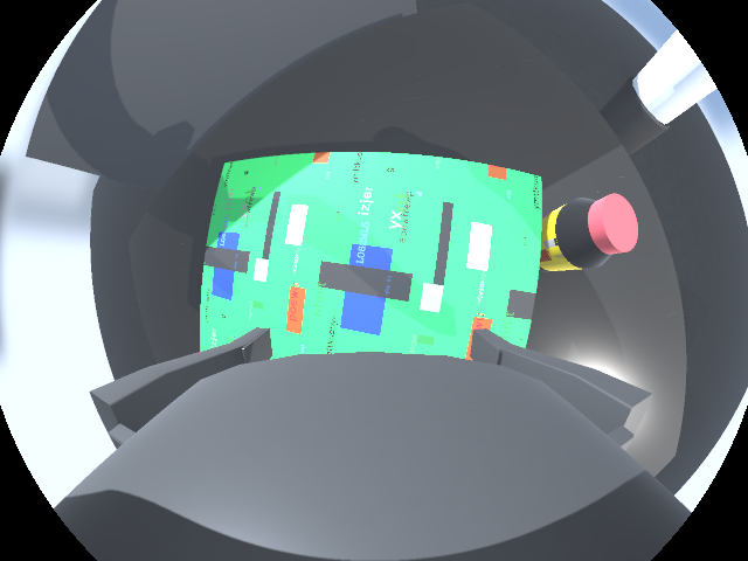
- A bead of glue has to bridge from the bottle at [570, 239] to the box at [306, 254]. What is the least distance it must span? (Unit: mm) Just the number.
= 7
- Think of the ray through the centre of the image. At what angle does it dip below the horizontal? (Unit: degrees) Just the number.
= 79
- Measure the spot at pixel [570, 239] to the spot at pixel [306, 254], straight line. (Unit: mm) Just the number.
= 161
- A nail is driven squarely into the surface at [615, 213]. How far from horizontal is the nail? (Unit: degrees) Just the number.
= 90
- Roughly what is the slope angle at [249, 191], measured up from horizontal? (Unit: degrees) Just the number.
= 0
